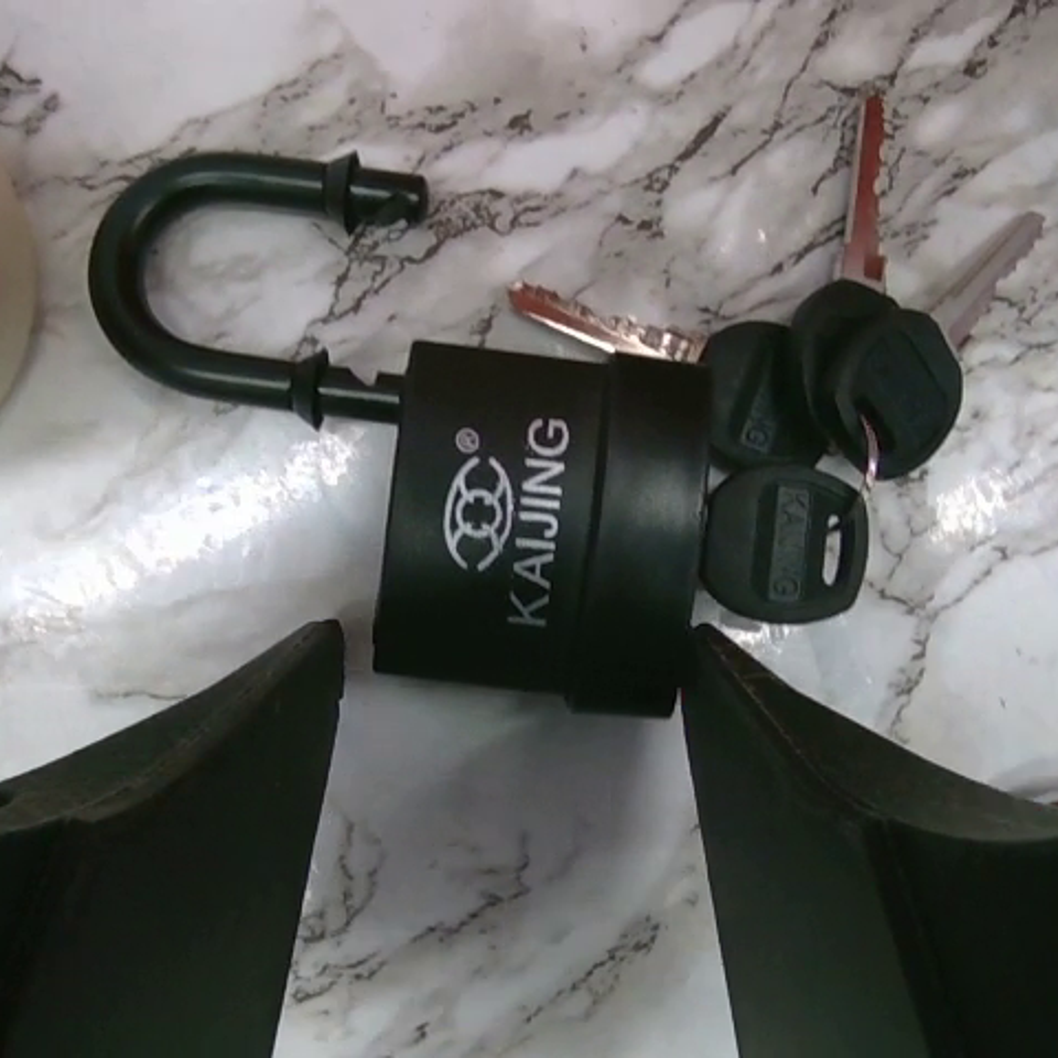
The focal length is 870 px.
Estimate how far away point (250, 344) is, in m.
0.15
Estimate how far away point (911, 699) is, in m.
0.17
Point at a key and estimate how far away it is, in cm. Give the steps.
Position in the image: (772, 516)
Edges: (777, 623), (795, 466)
Size in pixels = sqrt((795 - 777)^2 + (623 - 466)^2) = 158 px
True size ≈ 2.6 cm
Depth = focal length * true size / size in pixels = 870 * 2.6 / 158 = 14.3 cm
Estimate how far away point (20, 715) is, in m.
0.15
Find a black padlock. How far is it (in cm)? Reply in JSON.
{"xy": [543, 545], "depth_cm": 12.9}
